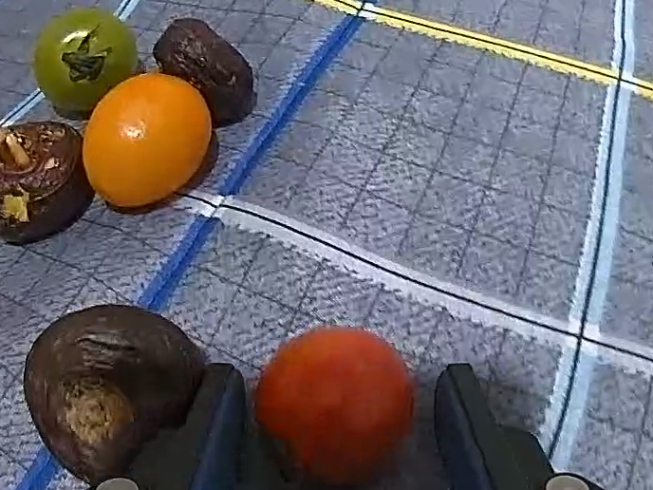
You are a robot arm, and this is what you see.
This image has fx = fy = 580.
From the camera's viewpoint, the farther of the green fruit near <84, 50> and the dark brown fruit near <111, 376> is the green fruit.
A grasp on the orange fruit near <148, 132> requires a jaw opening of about 3.8cm.
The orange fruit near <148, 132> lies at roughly 14.7cm from the camera.
